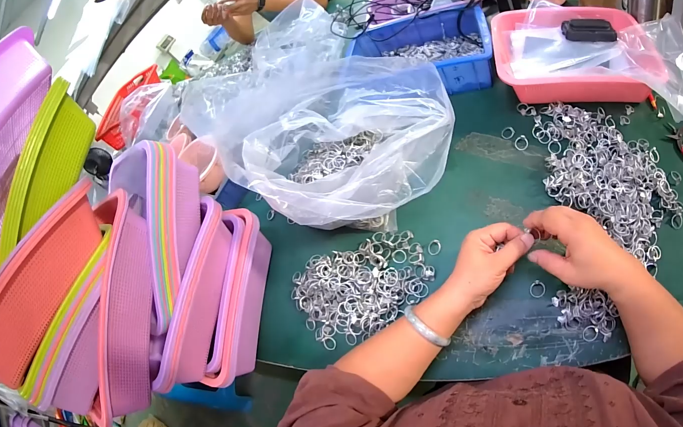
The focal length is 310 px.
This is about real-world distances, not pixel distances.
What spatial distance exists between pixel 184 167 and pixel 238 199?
281 mm

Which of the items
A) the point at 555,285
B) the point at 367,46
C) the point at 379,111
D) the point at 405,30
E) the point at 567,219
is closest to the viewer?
the point at 567,219

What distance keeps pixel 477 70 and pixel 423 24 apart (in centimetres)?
20.6

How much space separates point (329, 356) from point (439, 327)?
0.615 ft

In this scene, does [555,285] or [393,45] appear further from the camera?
[393,45]

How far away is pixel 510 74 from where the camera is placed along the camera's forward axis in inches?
15.28

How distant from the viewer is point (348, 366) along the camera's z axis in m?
0.32

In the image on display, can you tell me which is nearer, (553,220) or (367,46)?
(553,220)

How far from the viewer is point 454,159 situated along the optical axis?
445 millimetres

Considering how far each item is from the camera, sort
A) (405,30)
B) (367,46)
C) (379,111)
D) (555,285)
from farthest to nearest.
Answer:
(367,46), (405,30), (379,111), (555,285)

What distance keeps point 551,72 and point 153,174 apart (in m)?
0.58

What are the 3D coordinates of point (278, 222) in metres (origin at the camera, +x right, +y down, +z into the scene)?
(-0.122, 0.019, 0.587)

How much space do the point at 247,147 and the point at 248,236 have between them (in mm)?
139

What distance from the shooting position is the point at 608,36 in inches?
11.93

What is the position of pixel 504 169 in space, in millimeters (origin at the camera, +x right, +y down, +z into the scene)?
(238, -63, 399)

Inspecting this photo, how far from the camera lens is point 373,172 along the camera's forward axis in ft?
1.06

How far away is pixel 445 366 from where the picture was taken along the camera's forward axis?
33.2 cm

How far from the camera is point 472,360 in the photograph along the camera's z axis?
1.047 ft

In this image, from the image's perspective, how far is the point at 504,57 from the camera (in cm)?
40.7

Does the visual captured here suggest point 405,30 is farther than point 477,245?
Yes

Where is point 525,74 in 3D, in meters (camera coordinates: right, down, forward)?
(0.279, -0.214, 0.373)

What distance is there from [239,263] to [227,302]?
6.5 centimetres

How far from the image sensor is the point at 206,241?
15.61 inches
